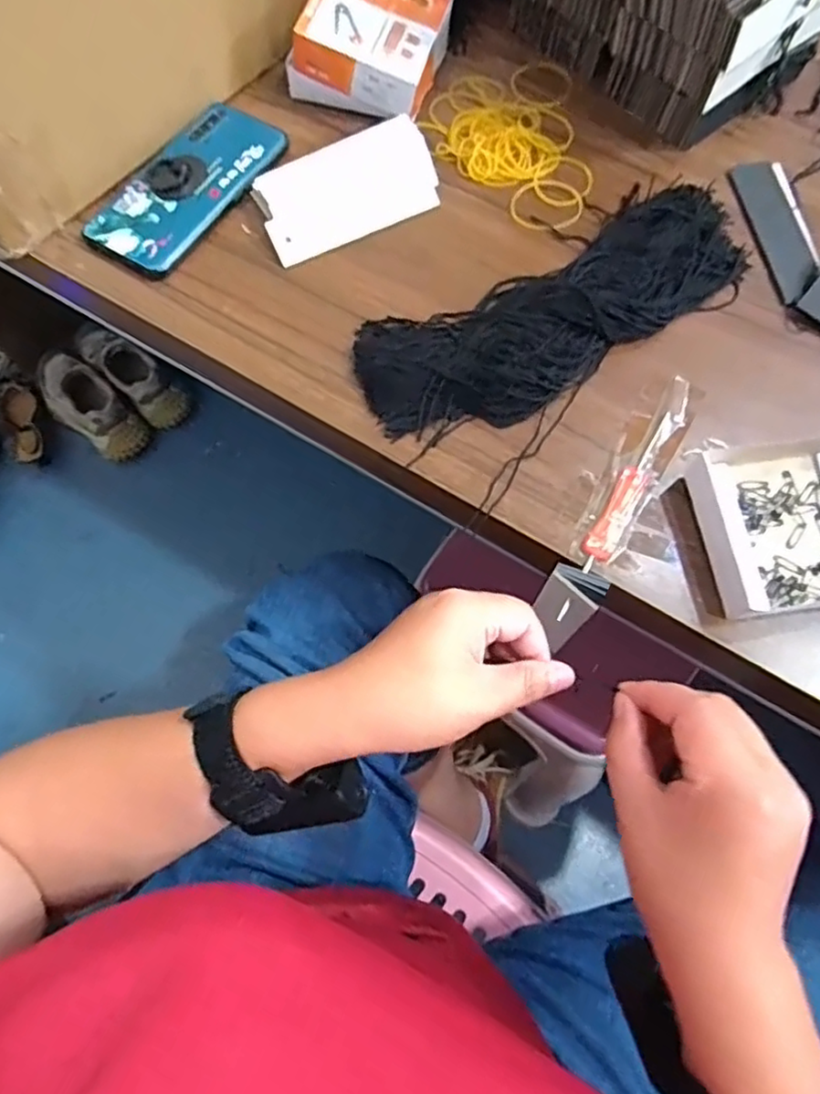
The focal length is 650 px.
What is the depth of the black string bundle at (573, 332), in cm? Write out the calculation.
Edges: (366, 407), (731, 234)
Physical size parallel to the image plane ≈ 26.7 cm
Apparent size = √((731 - 366)² + (407 - 234)²) = 404 px
Distance = focal length × physical size / apparent size = 650 × 26.7 / 404 = 43.0 cm
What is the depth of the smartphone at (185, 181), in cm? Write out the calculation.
Edges: (256, 117), (119, 261)
Physical size parallel to the image plane ≈ 14.6 cm
Apparent size = √((256 - 119)² + (261 - 117)²) = 199 px
Distance = focal length × physical size / apparent size = 650 × 14.6 / 199 = 47.7 cm
